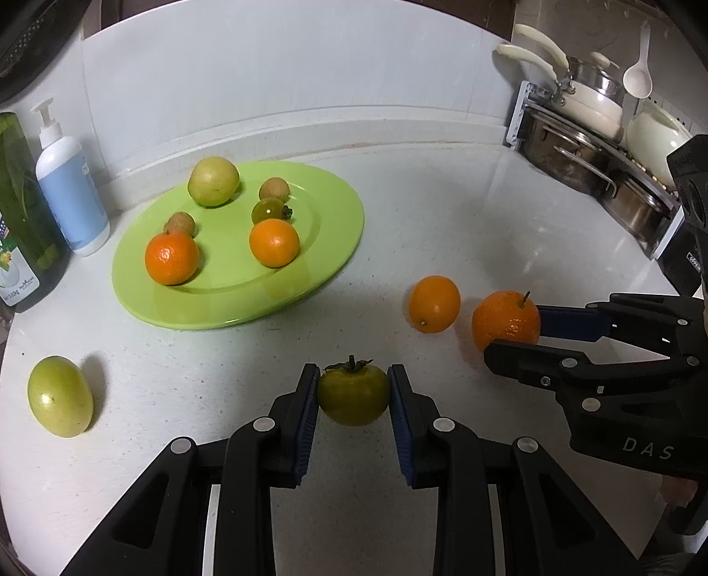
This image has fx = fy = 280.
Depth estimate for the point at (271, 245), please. 17.5 centimeters
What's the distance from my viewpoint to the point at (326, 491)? 10.5 centimeters
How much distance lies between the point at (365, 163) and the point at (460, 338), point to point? 26.5 centimeters
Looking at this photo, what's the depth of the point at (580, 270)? 23.1 centimeters
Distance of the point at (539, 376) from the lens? 9.6 centimeters
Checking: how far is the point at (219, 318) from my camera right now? 14.6 centimeters
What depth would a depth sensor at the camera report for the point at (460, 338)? 16.9 centimeters
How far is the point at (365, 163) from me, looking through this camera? 34.1 centimeters
